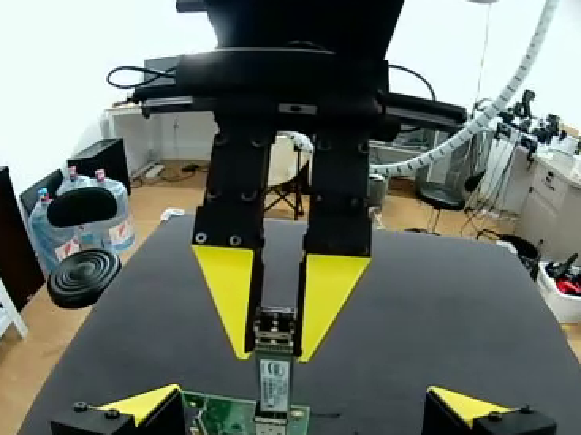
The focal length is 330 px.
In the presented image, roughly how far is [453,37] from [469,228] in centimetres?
165.8

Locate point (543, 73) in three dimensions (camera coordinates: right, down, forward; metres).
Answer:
(2.207, -1.413, 2.143)

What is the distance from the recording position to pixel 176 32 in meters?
2.67

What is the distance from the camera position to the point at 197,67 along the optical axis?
0.12m

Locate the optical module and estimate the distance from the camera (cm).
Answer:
(274, 355), 11.8 cm

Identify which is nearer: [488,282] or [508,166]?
[488,282]

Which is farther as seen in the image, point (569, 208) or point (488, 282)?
point (569, 208)

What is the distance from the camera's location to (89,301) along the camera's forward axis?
3.175 ft

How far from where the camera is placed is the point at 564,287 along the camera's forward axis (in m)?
1.33

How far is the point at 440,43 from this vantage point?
2367 mm

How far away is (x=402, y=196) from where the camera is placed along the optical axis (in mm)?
2754

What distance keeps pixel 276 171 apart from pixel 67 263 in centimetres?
115.1

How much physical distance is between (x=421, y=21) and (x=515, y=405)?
115.12 inches

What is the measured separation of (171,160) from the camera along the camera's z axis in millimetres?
3244

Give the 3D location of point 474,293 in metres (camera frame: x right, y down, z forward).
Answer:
(0.279, 0.107, 0.441)

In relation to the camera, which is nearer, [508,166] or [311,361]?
[311,361]

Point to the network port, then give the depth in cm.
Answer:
(271,431), 14.2 cm

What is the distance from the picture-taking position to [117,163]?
7.459ft

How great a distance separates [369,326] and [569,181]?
167.1cm
